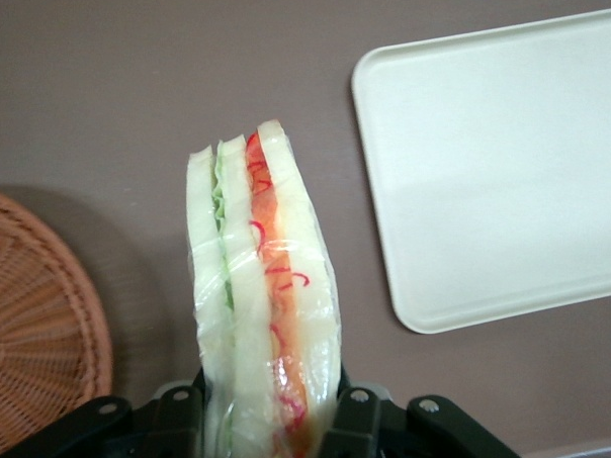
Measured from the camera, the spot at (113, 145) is 35.4 centimetres away.
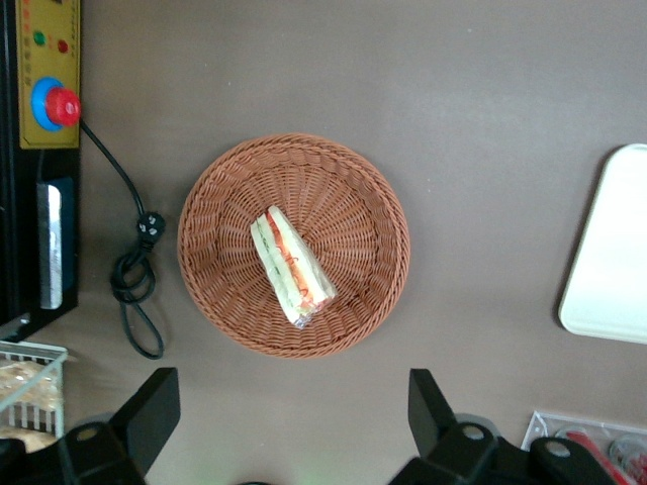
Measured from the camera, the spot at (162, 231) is 53.2 centimetres away.
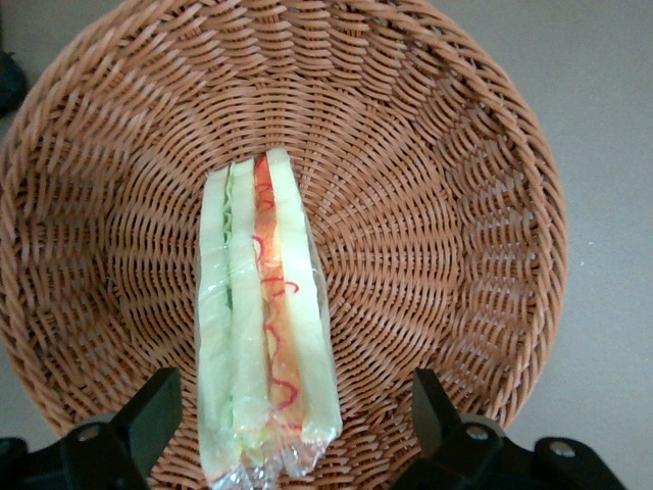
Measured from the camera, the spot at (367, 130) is 23.0 centimetres away.
